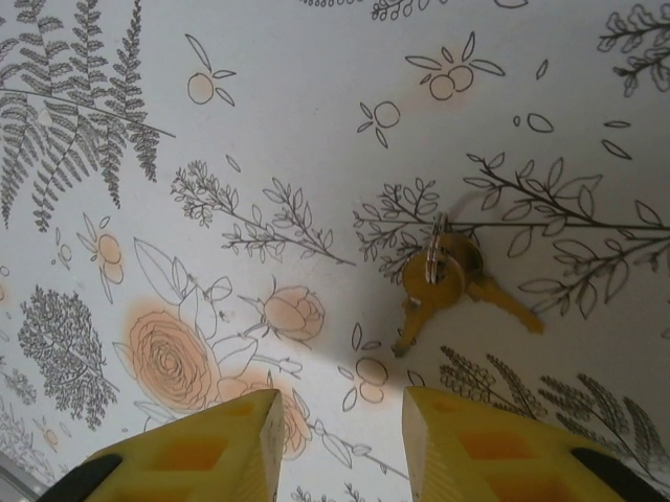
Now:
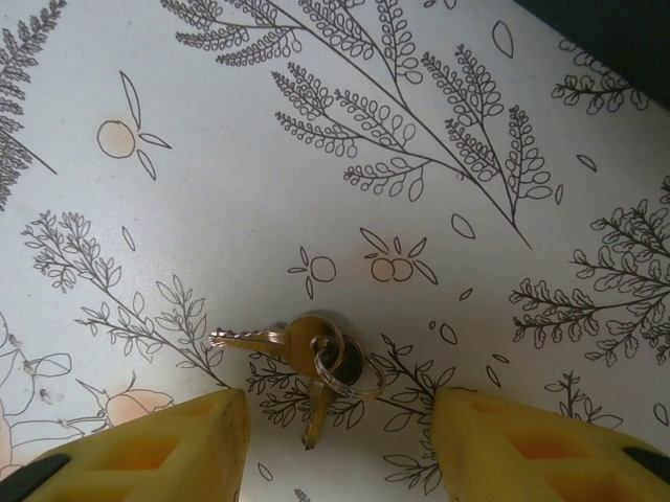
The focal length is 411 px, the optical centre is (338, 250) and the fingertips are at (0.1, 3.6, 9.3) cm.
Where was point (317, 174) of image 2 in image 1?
[348, 28]
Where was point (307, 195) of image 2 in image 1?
[347, 52]
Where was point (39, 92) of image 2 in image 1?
[147, 82]
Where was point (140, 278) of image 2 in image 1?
[251, 192]
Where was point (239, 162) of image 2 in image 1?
[285, 55]
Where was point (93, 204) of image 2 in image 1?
[203, 147]
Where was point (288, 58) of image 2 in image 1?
out of view
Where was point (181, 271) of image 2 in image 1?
[277, 172]
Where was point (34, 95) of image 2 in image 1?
[145, 86]
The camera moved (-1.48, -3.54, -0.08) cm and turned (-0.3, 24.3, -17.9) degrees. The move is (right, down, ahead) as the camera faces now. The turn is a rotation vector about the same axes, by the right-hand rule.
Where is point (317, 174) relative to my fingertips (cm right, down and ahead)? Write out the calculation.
In image 1: (348, 28)
Lens distortion: small
Without the rotation = (348, 28) rotated by (0.3, -24.3, 17.9) degrees = (243, 2)
Shift in y = 2 - 174 = -172 px
Pixels from centre = 2 - 250 = -248 px
Depth = (focal length * move down - pixels from centre * move ahead) / shift = (411 * (-3.54) - (-248) * (-0.08)) / (-172) = (-1454.94 - 19.84) / (-172) = -1474.78 / (-172) = 8.6 cm
Right of the camera = (x - centre x) * depth / focal length = (317 - 338) * 8.6 / 411 = -0.4 cm
Down from the camera = (y - centre y) * depth / focal length = (174 - 250) * 8.6 / 411 = -1.6 cm
From the fingertips = (right, down, depth) - fingertips = (-0.4, -1.6, 8.6) - (0.1, 3.6, 9.3) = (-0.5, -5.2, -0.7) cm
Between the fingers? no
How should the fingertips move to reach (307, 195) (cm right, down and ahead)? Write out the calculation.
In image 1: (347, 52)
Lens distortion: small
Without the rotation = (347, 52) rotated by (0.3, -24.3, 17.9) degrees = (234, 24)
Shift in y = 24 - 195 = -171 px
Pixels from centre = 24 - 250 = -226 px
Depth = (focal length * move down - pixels from centre * move ahead) / shift = (411 * (-3.54) - (-226) * (-0.08)) / (-171) = (-1454.94 - 18.08) / (-171) = -1473.02 / (-171) = 8.6 cm
Right of the camera = (x - centre x) * depth / focal length = (307 - 338) * 8.6 / 411 = -0.6 cm
Down from the camera = (y - centre y) * depth / focal length = (195 - 250) * 8.6 / 411 = -1.2 cm
From the fingertips = (right, down, depth) - fingertips = (-0.6, -1.2, 8.6) - (0.1, 3.6, 9.3) = (-0.7, -4.8, -0.7) cm
Between the fingers? no
